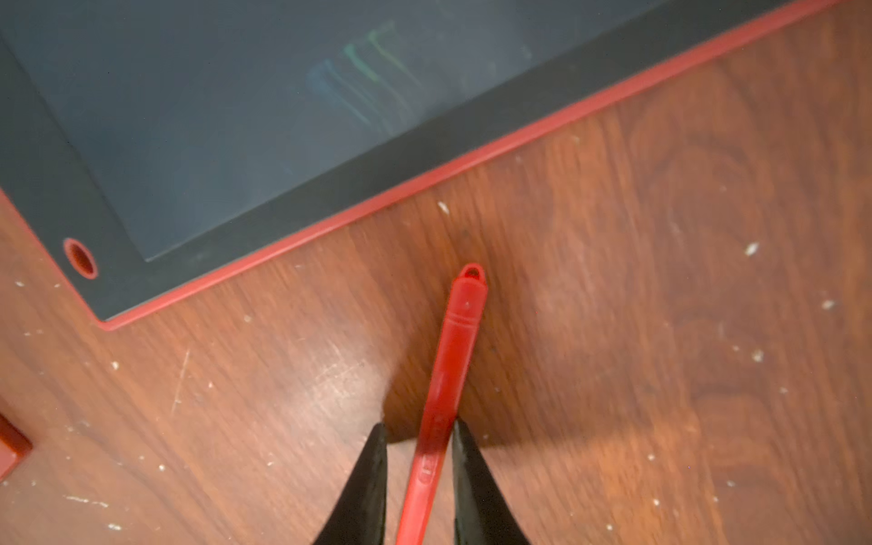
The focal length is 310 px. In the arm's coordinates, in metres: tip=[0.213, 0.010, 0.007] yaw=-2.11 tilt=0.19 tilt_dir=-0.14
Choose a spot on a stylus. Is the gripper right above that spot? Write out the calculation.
Stylus: at (460, 329)
Going straight down, the gripper lands at: (427, 443)
Offset right in the image ≈ 0.009 m
Offset up in the image ≈ 0.040 m
Image right, in the arm's axes = (cos(yaw), sin(yaw)) = (cos(-2.11), sin(-2.11)) = (-0.513, -0.858)
Image up, in the arm's axes = (-sin(yaw), cos(yaw)) = (0.858, -0.513)
Move = offset right × image right + offset up × image up = 0.009 × (-0.513, -0.858) + 0.040 × (0.858, -0.513) = (0.030, -0.028) m
Target = tip + move = (0.213, 0.010) + (0.030, -0.028) = (0.243, -0.018) m
Distance to move = √(0.030² + (-0.028)²) = 0.041 m
Lined up (within 0.02 m)? 0.041 ≥ 0.02, so no
